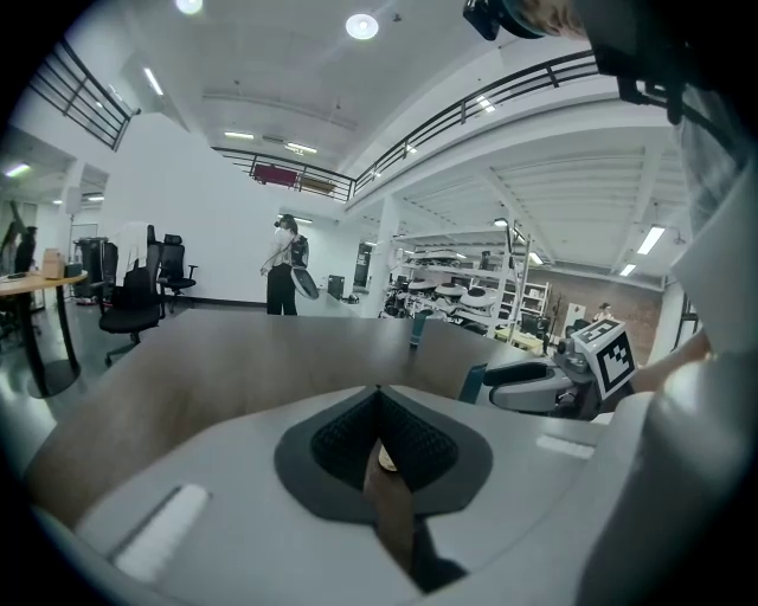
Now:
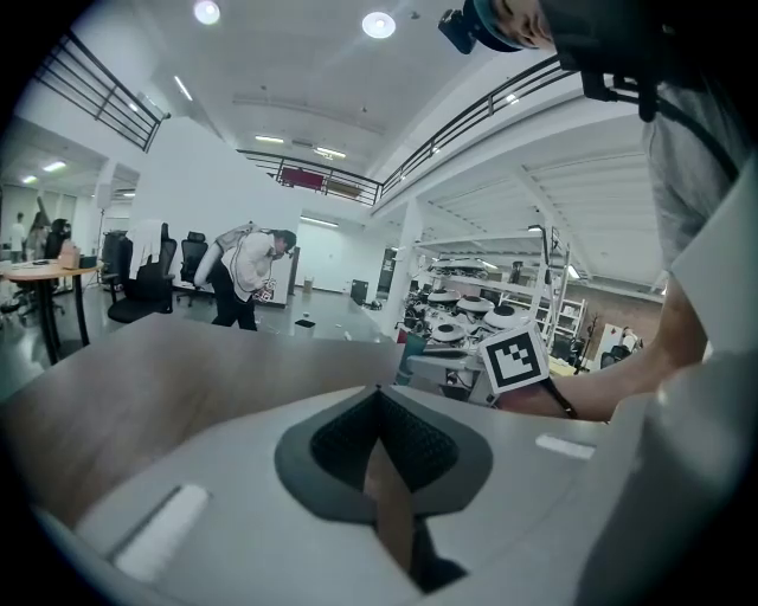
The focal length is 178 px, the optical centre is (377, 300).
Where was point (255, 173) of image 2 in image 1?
[231, 171]
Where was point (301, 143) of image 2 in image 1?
[272, 139]
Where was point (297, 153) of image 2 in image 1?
[268, 149]
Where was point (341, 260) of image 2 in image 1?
[316, 256]
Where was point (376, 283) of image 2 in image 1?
[352, 277]
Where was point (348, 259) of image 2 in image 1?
[323, 254]
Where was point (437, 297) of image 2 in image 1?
[417, 286]
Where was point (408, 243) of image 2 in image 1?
[385, 237]
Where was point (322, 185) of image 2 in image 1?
[296, 181]
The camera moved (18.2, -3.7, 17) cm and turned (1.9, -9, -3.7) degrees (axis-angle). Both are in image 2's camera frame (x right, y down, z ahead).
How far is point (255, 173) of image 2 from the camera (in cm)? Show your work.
In image 1: (231, 171)
Lens distortion: too large to triangulate
Estimated depth ≈ 246.4 cm
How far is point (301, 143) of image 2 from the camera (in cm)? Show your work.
In image 1: (272, 139)
Lens distortion: too large to triangulate
Estimated depth ≈ 530.1 cm
